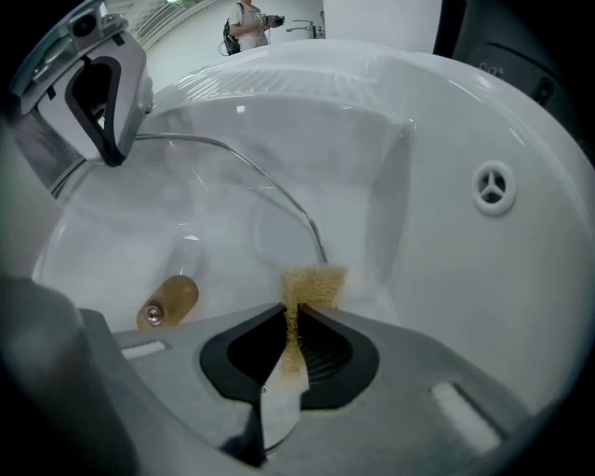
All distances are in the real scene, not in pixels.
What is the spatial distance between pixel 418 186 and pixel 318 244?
109 millimetres

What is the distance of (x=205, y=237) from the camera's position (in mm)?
153

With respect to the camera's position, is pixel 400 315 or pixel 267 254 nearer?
pixel 400 315

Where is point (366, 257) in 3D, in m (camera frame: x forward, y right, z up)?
(0.133, 0.073, -0.024)

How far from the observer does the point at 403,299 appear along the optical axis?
0.280ft

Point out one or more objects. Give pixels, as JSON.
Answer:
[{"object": "white sink", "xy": [446, 139]}]

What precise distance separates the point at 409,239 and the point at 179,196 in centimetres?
25.9

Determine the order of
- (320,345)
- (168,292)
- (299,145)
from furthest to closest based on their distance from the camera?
(299,145) → (168,292) → (320,345)

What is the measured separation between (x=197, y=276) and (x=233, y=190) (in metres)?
0.114

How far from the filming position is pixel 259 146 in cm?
13.7

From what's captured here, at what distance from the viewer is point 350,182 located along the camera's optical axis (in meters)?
0.148

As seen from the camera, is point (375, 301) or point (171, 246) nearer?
point (375, 301)

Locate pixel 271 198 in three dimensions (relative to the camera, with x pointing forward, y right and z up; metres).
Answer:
(0.163, -0.028, 0.042)

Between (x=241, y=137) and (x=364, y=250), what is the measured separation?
0.181m

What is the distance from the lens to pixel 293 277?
12.1cm

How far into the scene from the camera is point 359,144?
0.387 ft

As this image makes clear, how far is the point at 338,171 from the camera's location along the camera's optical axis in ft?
0.466

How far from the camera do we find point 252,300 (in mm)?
138
